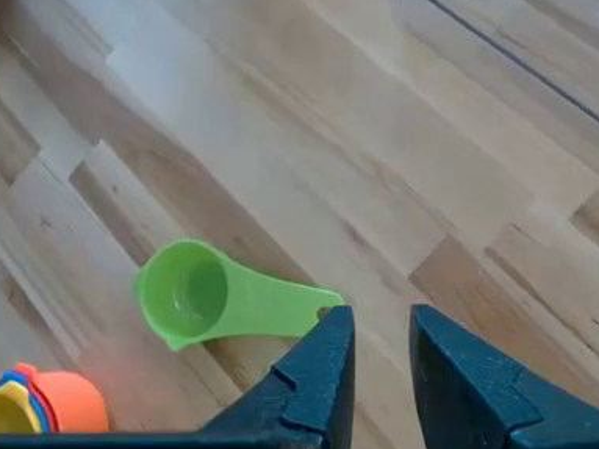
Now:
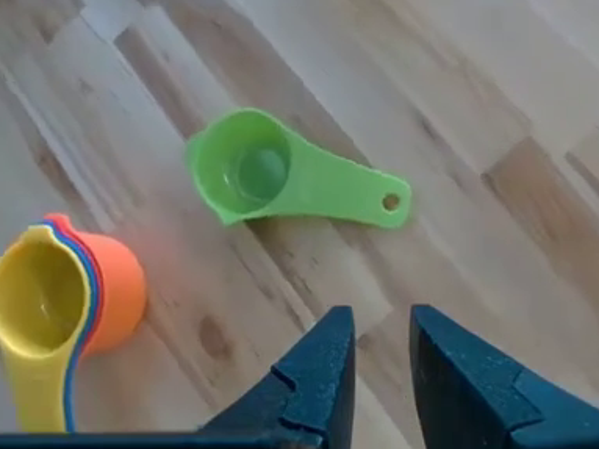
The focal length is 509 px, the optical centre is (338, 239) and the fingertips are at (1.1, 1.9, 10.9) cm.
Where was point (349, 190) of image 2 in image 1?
[284, 306]
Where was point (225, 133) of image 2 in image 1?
[168, 263]
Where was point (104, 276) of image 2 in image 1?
[61, 414]
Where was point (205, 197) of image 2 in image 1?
[153, 327]
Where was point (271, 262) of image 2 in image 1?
[225, 375]
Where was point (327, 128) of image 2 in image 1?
[265, 245]
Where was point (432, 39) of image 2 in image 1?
[350, 152]
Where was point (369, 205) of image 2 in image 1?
[305, 318]
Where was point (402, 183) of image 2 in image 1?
[334, 295]
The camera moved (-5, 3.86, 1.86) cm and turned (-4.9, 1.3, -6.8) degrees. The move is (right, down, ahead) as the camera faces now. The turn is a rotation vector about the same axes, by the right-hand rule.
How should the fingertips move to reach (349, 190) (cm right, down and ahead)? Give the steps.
Match in image 1: (284, 306)
Lens distortion: small
With the camera's turn undone = (284, 306) rotated by (4.9, -1.3, 6.8) degrees = (268, 255)
Parallax in x = 268 - 349 = -81 px
Pixels from centre = 268 - 338 = -70 px
Depth = (focal length · move right - pixels from centre · move ahead) / parallax = (509 · (-5) - (-70) · 1.86) / (-81) = (-2545 - (-130.2)) / (-81) = -2414.8 / (-81) = 29.8 cm
Right of the camera = (x - centre x) · depth / focal length = (349 - 338) · 29.8 / 509 = 0.6 cm
Down from the camera = (y - centre y) · depth / focal length = (190 - 239) · 29.8 / 509 = -2.9 cm
From the fingertips = (right, down, depth) - fingertips = (0.6, -2.9, 29.8) - (1.1, 1.9, 10.9) = (-0.5, -4.8, 18.9) cm
Is that point where the fingertips would close? no
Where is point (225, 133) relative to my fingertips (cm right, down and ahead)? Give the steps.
Match in image 1: (168, 263)
Lens distortion: small
With the camera's turn undone = (168, 263) rotated by (4.9, -1.3, 6.8) degrees = (156, 198)
Parallax in x = 156 - 225 = -69 px
Pixels from centre = 156 - 338 = -182 px
Depth = (focal length · move right - pixels from centre · move ahead) / parallax = (509 · (-5) - (-182) · 1.86) / (-69) = (-2545 - (-338.52)) / (-69) = -2206.48 / (-69) = 32.0 cm
Right of the camera = (x - centre x) · depth / focal length = (225 - 338) · 32.0 / 509 = -7.1 cm
Down from the camera = (y - centre y) · depth / focal length = (133 - 239) · 32.0 / 509 = -6.7 cm
From the fingertips = (right, down, depth) - fingertips = (-7.1, -6.7, 32.0) - (1.1, 1.9, 10.9) = (-8.2, -8.6, 21.1) cm
Is that point where the fingertips would close? no
